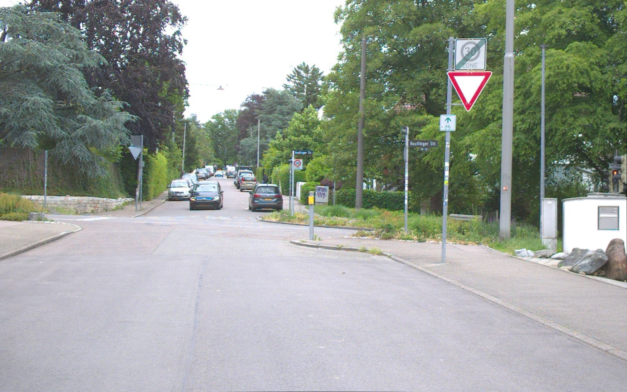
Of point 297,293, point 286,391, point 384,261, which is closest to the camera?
point 286,391

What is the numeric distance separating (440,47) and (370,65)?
12.0 feet

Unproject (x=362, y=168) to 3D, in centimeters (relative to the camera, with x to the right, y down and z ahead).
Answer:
(288, -130, 6293)

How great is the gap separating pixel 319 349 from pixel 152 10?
62.0m

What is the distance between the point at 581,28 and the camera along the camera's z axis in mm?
44086

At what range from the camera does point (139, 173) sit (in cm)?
7830

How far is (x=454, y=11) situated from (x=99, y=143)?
19.6 metres

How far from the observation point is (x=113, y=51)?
71.6 m

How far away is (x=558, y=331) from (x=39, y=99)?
144ft

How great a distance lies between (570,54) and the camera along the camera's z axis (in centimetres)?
4283

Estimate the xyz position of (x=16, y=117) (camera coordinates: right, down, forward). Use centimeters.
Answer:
(-1433, -359, 5440)

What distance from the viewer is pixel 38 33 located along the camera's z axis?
179ft

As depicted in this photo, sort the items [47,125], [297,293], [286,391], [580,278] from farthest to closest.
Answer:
1. [47,125]
2. [580,278]
3. [297,293]
4. [286,391]

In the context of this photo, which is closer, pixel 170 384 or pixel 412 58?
pixel 170 384

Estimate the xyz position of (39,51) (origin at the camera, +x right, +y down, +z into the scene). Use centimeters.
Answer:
(-1280, -654, 5259)

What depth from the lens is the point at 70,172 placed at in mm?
56842

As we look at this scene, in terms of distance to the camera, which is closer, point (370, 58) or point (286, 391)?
point (286, 391)

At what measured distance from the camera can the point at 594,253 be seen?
19.9 m

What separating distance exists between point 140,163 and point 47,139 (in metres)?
22.8

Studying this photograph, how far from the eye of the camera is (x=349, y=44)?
60356 millimetres

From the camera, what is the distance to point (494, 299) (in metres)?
14.8

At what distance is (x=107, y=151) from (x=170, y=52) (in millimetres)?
9086

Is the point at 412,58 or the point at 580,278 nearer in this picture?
the point at 580,278
